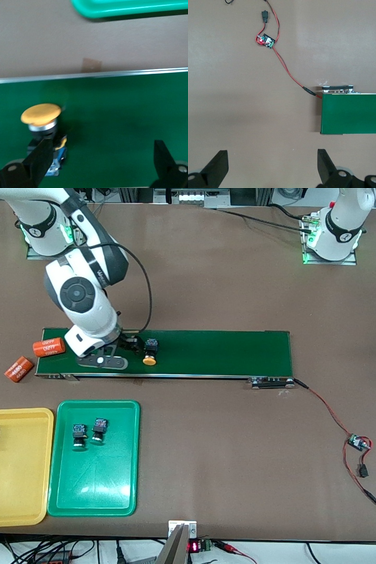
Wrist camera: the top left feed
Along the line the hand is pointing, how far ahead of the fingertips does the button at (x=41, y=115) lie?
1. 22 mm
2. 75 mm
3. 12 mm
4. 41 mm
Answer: 1
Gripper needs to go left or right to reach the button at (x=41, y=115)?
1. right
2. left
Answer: 2
